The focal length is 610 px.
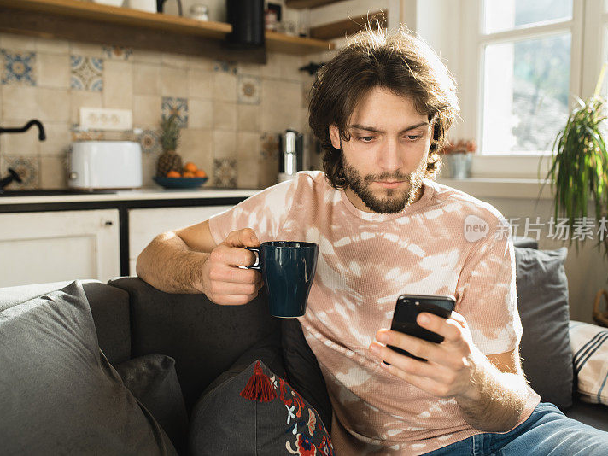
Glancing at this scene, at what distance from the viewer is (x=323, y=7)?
12.6 ft

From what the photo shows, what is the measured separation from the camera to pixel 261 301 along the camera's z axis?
148 cm

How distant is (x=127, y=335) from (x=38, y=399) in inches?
15.9

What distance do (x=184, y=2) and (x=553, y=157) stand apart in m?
2.23

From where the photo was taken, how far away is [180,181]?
126 inches

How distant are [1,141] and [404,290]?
97.7 inches

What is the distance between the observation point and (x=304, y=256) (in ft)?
3.11

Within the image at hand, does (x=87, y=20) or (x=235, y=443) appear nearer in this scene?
(x=235, y=443)

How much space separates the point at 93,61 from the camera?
10.6 feet

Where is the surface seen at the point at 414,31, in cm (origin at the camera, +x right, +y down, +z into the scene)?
(56, -100, 312)

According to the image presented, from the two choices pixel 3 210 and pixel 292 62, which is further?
pixel 292 62

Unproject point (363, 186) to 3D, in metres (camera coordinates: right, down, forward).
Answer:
(0.13, -0.09, 1.30)

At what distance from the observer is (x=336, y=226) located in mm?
1381

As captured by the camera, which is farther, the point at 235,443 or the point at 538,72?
the point at 538,72

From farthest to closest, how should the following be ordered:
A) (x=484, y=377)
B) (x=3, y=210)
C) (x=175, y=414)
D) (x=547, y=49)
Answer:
(x=547, y=49) > (x=3, y=210) > (x=175, y=414) > (x=484, y=377)

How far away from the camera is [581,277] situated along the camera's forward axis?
2667 millimetres

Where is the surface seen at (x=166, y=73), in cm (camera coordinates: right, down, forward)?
(-77, -87, 348)

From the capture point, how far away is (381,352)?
2.76 feet

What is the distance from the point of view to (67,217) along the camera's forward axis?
2.59 metres

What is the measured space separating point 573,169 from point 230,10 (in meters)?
2.09

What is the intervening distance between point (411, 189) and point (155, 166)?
2471mm

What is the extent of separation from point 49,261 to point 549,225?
2.16 m

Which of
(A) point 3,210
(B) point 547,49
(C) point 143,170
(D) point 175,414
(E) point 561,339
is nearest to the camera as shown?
(D) point 175,414
